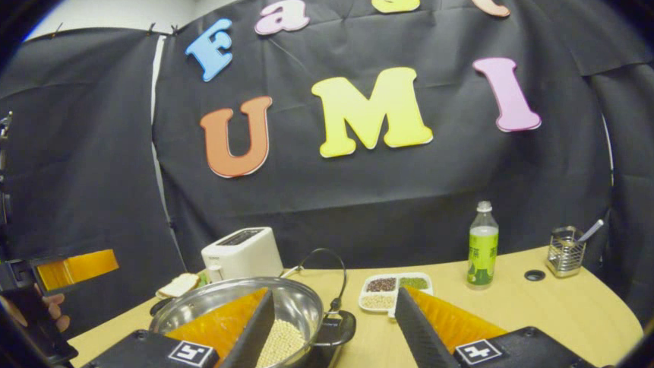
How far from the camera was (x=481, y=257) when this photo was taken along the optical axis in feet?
1.30

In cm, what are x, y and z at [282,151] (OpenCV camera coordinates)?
(-14.8, -12.4, 80.2)

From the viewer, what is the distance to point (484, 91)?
61.5 centimetres

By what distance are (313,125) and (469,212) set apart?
0.59 metres

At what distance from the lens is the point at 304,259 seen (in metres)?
0.78

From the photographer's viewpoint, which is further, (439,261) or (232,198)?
(232,198)

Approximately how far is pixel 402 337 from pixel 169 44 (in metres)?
1.58

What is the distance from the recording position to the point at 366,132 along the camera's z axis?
29.07 inches

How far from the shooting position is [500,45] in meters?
0.56

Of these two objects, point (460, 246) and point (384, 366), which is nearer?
point (384, 366)

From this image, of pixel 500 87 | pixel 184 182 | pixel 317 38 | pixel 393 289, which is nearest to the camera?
pixel 393 289

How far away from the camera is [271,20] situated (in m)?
0.79

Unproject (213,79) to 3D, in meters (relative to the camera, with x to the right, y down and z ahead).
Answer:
(-0.468, -0.497, 0.838)

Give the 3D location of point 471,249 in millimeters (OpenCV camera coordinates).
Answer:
(304, 152, 427)

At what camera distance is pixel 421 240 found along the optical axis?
27.54 inches

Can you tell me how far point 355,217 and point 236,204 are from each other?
43.1 cm

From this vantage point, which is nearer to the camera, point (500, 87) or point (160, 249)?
point (500, 87)

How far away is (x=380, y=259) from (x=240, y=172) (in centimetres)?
58.2

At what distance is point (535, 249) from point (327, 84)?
887 millimetres

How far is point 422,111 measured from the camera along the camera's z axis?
0.69 m

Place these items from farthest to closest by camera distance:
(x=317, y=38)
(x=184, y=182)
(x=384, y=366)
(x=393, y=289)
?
(x=184, y=182)
(x=317, y=38)
(x=393, y=289)
(x=384, y=366)

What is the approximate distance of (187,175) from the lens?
2.825ft

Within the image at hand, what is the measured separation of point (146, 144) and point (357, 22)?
99.7cm
